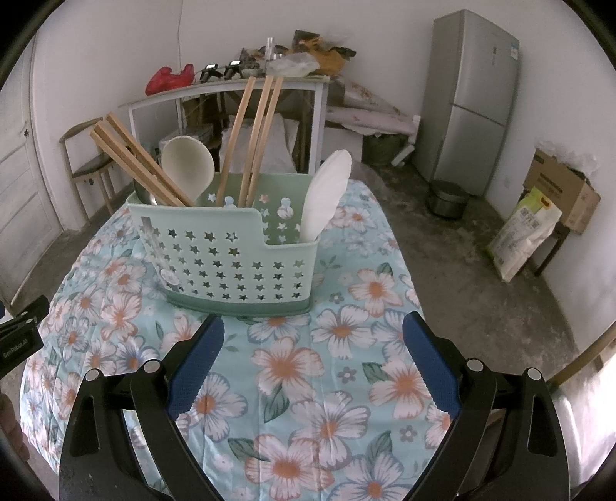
between the spot at column 467, row 314 and the spot at column 182, row 424 which is further from camera
=> the spot at column 467, row 314
Estimate depth: the spot at column 221, row 229. Answer in inches.
=> ~6.8 in
what is distance of the spot at column 270, row 336 to the camera
Answer in inches.
=> ~9.1 in
From the camera, how far is the spot at column 340, row 388? Answer in inches.
=> ~7.7 in
Find the depth of the spot at column 300, row 400. Answer in inches.
=> ~7.2 in
